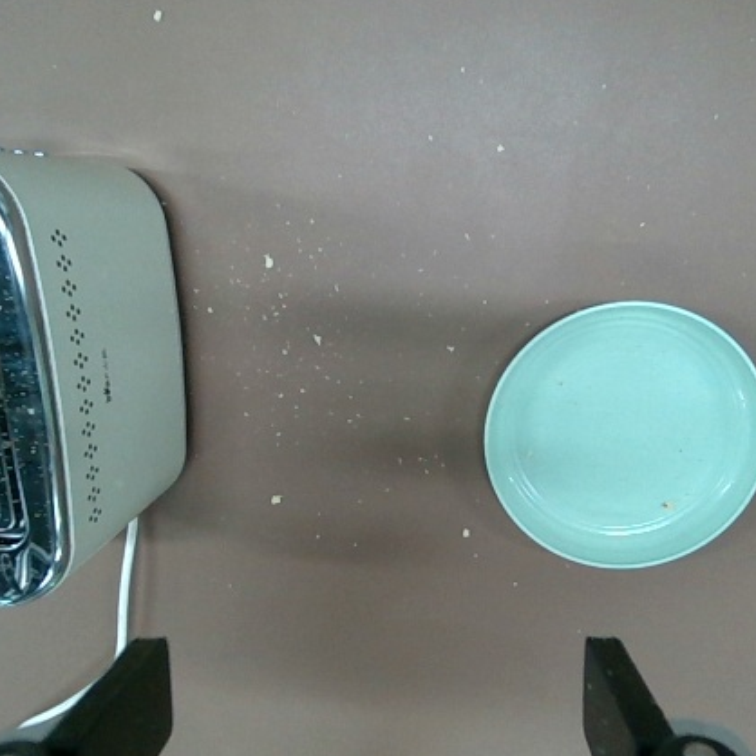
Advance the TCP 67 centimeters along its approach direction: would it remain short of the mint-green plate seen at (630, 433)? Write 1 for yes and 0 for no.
0
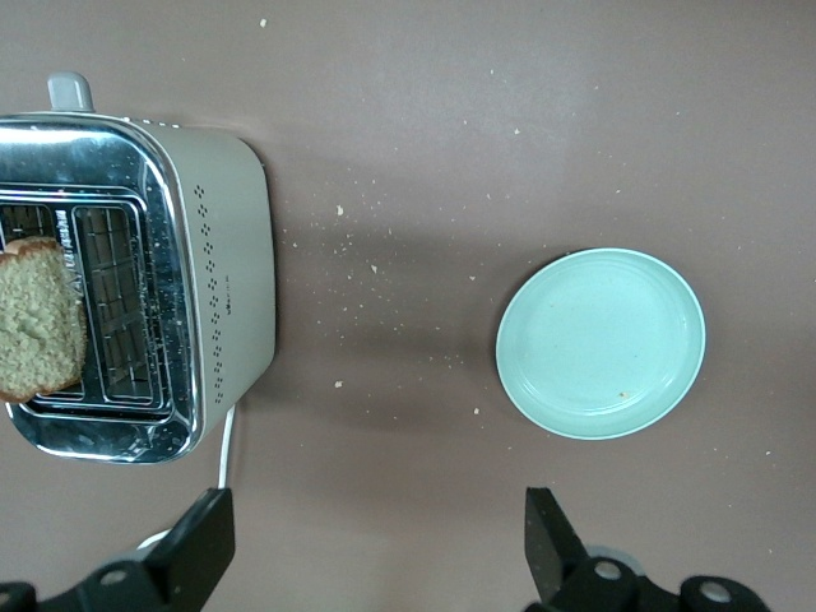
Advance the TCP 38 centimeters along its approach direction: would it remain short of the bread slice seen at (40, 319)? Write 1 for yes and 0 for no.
0
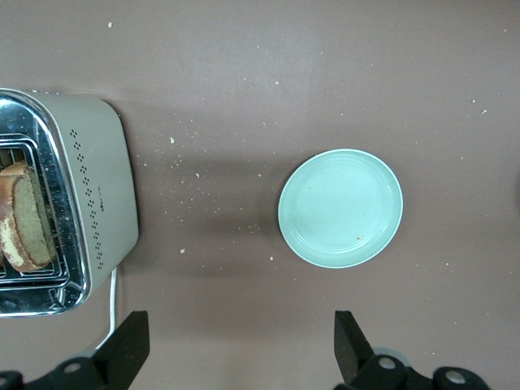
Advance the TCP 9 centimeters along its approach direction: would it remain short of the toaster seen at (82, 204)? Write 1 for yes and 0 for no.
1
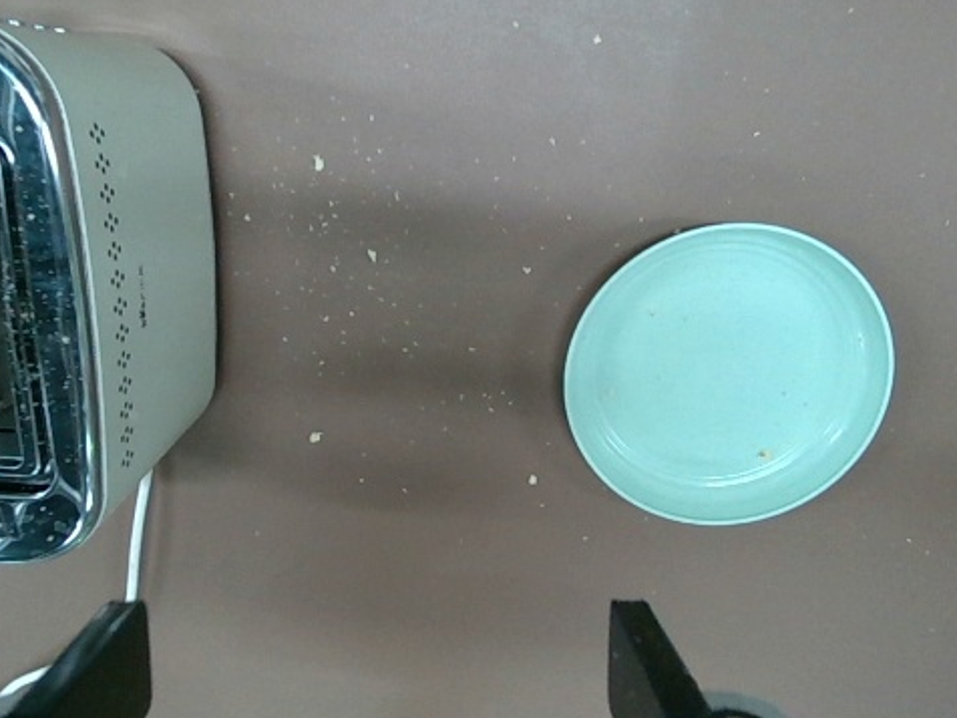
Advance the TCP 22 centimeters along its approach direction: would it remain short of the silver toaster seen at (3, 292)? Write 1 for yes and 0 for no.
0
